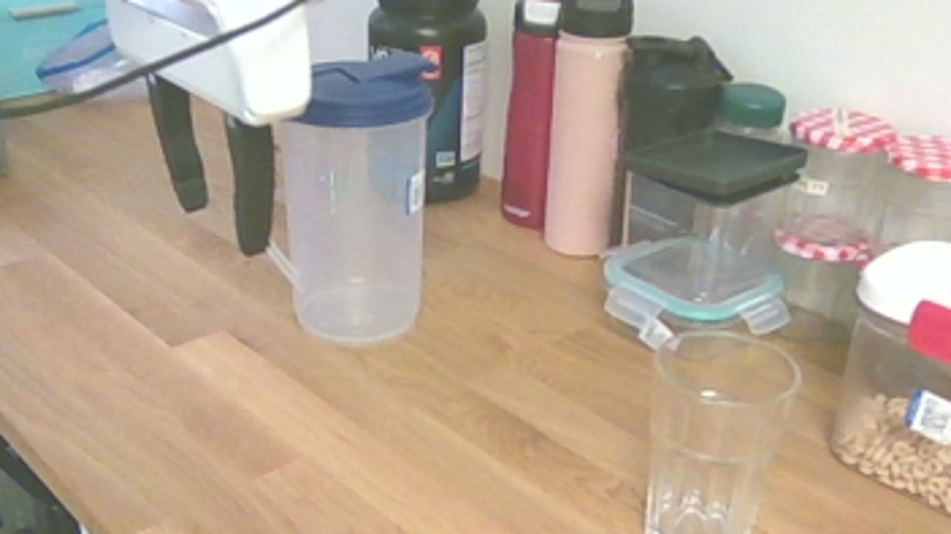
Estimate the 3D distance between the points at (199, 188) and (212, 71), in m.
0.14
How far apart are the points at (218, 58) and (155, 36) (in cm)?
8.6
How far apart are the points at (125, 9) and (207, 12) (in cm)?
11.8
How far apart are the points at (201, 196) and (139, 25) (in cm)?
12.0
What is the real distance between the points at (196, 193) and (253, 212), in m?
0.09
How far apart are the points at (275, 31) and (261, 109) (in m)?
0.04
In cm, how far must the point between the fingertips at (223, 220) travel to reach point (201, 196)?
4.0
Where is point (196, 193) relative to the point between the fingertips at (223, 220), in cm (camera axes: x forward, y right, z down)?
2.6, -2.3, -2.1
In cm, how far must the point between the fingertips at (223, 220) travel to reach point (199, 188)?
4.1
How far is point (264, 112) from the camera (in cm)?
56.8
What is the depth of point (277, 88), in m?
0.56
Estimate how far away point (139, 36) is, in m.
0.66
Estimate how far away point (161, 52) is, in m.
0.64
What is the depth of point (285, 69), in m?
0.56
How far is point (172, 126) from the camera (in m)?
0.69
